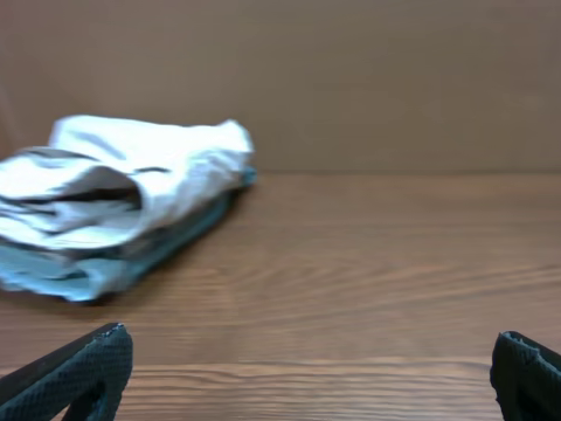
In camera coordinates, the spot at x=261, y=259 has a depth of 42.4 centimeters.
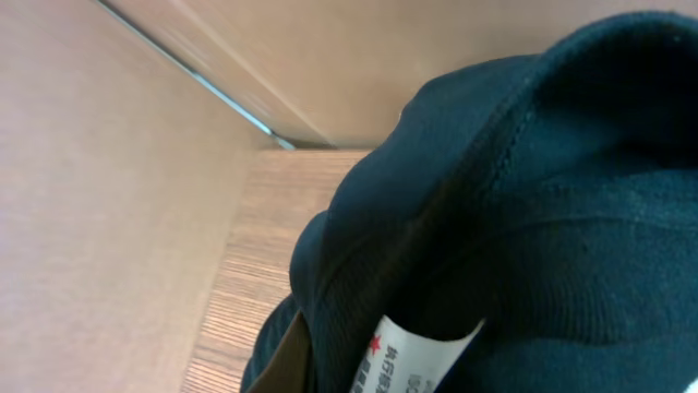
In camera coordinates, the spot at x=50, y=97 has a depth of 28.9 centimeters.
